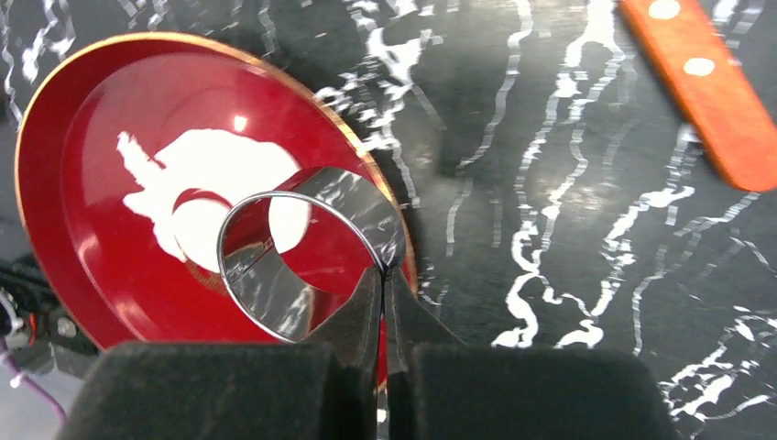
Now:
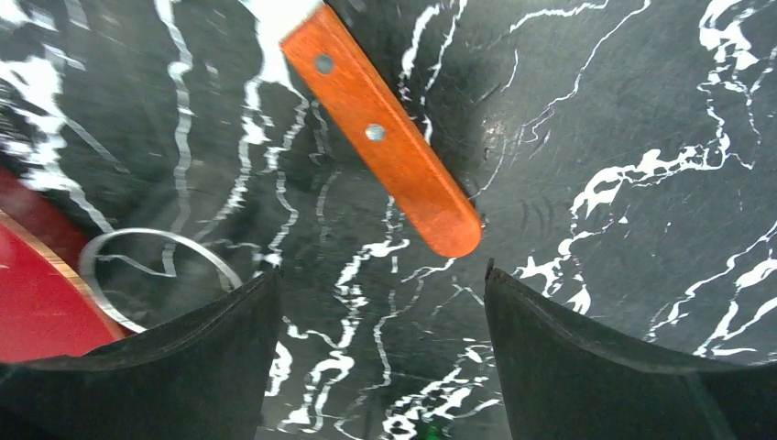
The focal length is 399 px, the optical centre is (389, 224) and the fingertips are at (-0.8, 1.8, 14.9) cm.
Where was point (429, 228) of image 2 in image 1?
[736, 161]
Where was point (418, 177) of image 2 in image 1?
[735, 108]
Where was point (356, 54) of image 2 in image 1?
out of view
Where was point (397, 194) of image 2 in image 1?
[707, 127]
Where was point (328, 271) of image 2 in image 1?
[600, 224]
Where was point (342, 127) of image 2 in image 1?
[667, 66]
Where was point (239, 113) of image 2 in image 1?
[557, 70]
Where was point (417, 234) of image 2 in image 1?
[715, 172]
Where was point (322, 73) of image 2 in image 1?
[661, 17]
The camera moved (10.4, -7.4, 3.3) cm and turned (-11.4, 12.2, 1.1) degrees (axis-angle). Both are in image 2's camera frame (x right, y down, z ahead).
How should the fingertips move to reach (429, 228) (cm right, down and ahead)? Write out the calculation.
Same point in image 1: (736, 161)
Lens distortion: small
With the camera's turn undone = (736, 161) rotated by (11.4, -12.2, -1.1) degrees = (619, 86)
Parallax in x = 619 - 429 = 190 px
Pixels from centre = 619 - 389 = 230 px
Depth = (focal length * move right - pixels from centre * move ahead) / parallax = (399 * 10.4 - 230 * 3.3) / 190 = (4149.6 - 759) / 190 = 3390.6 / 190 = 17.8 cm
Right of the camera = (x - centre x) * depth / focal length = (429 - 389) * 17.8 / 399 = 1.8 cm
Down from the camera = (y - centre y) * depth / focal length = (228 - 224) * 17.8 / 399 = 0.2 cm
From the fingertips = (right, down, depth) - fingertips = (1.8, 0.2, 17.8) - (-0.8, 1.8, 14.9) = (2.6, -1.6, 2.9) cm
Is that point where the fingertips would close? no
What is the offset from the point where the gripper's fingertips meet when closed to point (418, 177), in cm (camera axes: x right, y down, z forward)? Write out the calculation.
Same point in image 1: (735, 108)
Lens distortion: small
With the camera's turn undone = (735, 108) rotated by (11.4, -12.2, -1.1) degrees = (624, 34)
Parallax in x = 624 - 418 = 206 px
Pixels from centre = 624 - 389 = 235 px
Depth = (focal length * move right - pixels from centre * move ahead) / parallax = (399 * 10.4 - 235 * 3.3) / 206 = (4149.6 - 775.5) / 206 = 3374.1 / 206 = 16.4 cm
Right of the camera = (x - centre x) * depth / focal length = (418 - 389) * 16.4 / 399 = 1.2 cm
Down from the camera = (y - centre y) * depth / focal length = (177 - 224) * 16.4 / 399 = -1.9 cm
From the fingertips = (right, down, depth) - fingertips = (1.2, -1.9, 16.4) - (-0.8, 1.8, 14.9) = (2.0, -3.7, 1.5) cm
Is that point where the fingertips would close? no
